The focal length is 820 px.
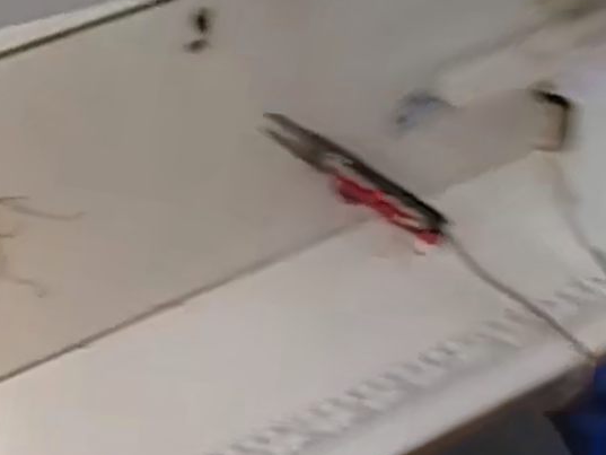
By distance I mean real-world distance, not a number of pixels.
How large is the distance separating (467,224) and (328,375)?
0.368 feet

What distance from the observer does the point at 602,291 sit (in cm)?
42.9

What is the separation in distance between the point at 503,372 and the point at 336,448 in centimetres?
8.8

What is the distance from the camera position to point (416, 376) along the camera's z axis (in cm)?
38.7

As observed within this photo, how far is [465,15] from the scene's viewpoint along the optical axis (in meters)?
0.399

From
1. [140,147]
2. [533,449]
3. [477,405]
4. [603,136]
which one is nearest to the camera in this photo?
[477,405]

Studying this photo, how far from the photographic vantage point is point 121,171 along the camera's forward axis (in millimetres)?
421

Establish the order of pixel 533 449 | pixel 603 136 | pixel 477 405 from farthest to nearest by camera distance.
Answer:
1. pixel 533 449
2. pixel 603 136
3. pixel 477 405

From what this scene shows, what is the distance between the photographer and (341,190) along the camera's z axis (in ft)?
1.429

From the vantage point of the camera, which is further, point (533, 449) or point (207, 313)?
point (533, 449)

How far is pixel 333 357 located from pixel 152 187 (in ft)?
0.412

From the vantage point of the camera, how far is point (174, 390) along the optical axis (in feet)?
1.340

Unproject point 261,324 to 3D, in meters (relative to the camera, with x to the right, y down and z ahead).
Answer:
(-0.021, 0.049, 0.414)

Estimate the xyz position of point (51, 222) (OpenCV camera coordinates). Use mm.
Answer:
(-127, -3, 407)

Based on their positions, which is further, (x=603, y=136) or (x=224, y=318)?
(x=603, y=136)

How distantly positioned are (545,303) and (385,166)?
0.103m

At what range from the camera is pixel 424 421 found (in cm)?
37.4

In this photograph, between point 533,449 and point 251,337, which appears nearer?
point 251,337

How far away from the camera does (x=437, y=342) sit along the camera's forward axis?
0.408 metres

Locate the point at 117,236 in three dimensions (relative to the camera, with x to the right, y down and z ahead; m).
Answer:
(-0.095, 0.005, 0.418)

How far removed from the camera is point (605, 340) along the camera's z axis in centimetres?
41.3

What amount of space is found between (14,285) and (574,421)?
49.7 cm

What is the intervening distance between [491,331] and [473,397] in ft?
0.120
